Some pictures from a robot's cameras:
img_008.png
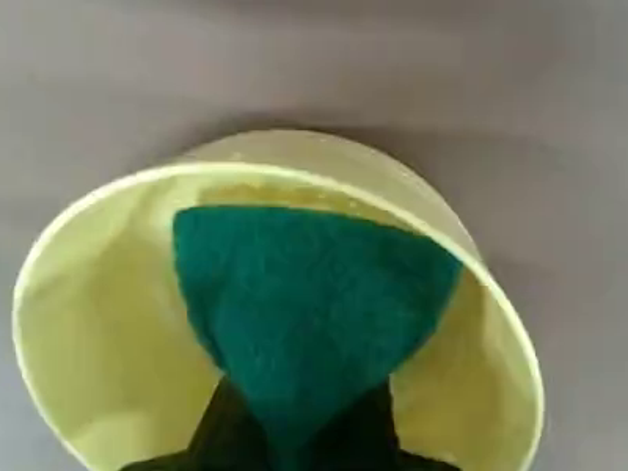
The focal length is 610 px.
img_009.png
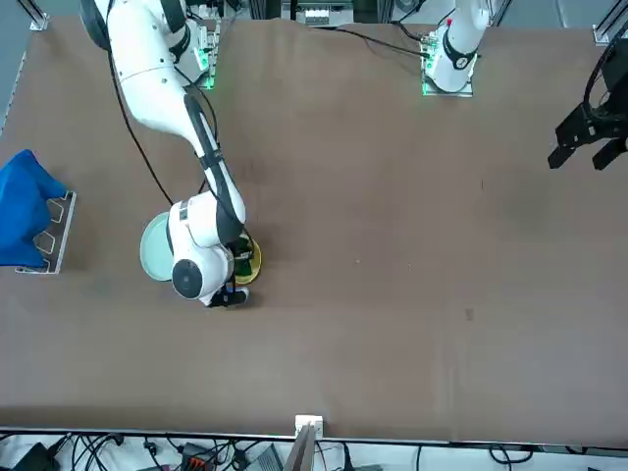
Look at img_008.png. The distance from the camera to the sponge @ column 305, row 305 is thirteen centimetres.
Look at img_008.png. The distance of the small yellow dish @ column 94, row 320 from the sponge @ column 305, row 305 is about seven centimetres.
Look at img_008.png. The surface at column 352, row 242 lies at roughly thirteen centimetres from the camera.
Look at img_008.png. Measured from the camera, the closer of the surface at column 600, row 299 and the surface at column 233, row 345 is the surface at column 233, row 345.
